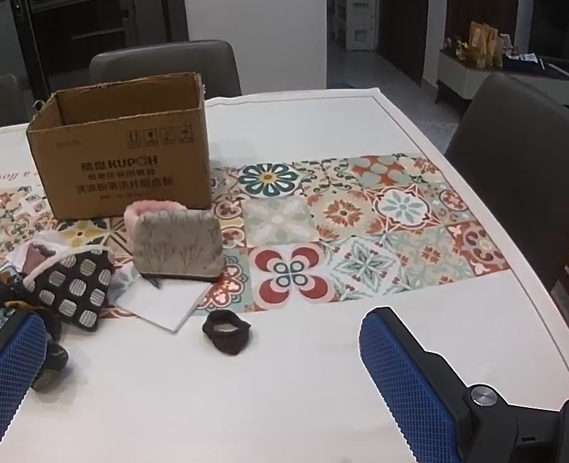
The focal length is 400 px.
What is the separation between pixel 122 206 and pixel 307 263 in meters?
0.260

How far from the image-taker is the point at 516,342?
38.3 cm

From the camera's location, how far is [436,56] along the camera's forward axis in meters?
2.567

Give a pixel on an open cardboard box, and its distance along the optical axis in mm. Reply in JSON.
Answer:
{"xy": [125, 152], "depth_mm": 458}

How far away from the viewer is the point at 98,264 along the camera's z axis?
38.4 centimetres

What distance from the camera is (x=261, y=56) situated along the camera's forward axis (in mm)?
1586

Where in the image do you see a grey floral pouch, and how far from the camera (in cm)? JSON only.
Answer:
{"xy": [176, 245], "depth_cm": 43.0}

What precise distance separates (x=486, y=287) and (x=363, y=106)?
504 millimetres

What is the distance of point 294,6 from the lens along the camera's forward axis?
4.802ft

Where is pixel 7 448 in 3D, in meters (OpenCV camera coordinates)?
(-0.241, 0.213, 0.265)

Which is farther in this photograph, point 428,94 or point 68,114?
point 428,94

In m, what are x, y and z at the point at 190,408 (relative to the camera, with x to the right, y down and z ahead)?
(-0.078, 0.162, 0.329)

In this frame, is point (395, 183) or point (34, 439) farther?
point (395, 183)

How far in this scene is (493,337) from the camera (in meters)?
0.390

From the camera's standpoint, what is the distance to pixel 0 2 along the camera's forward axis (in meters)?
1.242

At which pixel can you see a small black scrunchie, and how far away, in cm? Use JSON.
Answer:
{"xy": [226, 332], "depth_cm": 37.2}

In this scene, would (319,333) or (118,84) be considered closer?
(319,333)

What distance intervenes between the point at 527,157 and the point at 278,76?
1269mm

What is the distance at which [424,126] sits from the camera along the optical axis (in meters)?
2.370

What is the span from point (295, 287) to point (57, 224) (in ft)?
1.154
